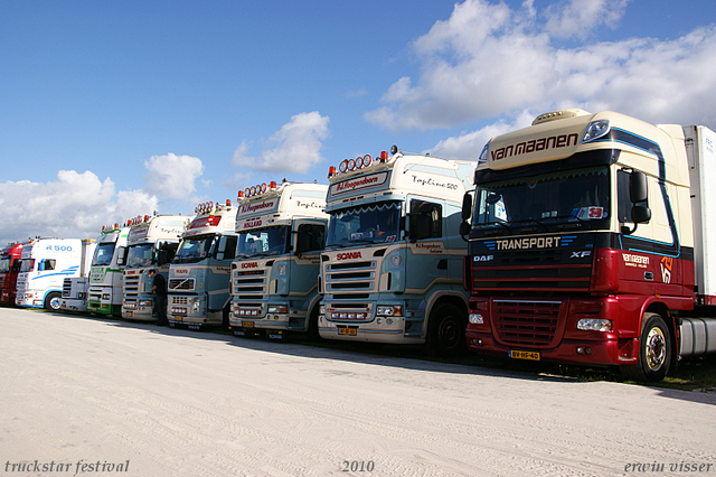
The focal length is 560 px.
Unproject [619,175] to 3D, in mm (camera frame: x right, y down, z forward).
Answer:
(3490, -845, 7445)

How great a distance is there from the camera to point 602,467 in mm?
3848

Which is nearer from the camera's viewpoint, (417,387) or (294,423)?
(294,423)

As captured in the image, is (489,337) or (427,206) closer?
(489,337)

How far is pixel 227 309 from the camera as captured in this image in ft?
55.0

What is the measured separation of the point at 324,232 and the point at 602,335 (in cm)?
825

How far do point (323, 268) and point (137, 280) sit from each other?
1135 centimetres

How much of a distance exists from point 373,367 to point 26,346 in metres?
6.86

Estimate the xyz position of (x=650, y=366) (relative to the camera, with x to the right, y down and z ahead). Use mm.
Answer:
(4046, 1772, 7707)

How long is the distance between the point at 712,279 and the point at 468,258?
379cm

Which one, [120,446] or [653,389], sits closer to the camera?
[120,446]

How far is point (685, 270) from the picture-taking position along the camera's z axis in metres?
8.40

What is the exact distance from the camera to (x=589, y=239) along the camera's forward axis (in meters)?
7.29

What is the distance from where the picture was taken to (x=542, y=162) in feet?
26.6

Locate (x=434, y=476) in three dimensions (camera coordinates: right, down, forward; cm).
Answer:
(50, 154, 361)

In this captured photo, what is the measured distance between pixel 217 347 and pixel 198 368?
11.1 ft

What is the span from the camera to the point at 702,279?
28.2 ft

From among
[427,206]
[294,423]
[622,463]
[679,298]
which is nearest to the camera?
[622,463]

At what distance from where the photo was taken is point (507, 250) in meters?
8.15

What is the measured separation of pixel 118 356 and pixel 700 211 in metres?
9.71

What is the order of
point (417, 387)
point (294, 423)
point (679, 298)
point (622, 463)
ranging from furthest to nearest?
point (679, 298)
point (417, 387)
point (294, 423)
point (622, 463)

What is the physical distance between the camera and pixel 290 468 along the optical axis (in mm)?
3760

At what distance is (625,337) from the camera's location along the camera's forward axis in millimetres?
7262
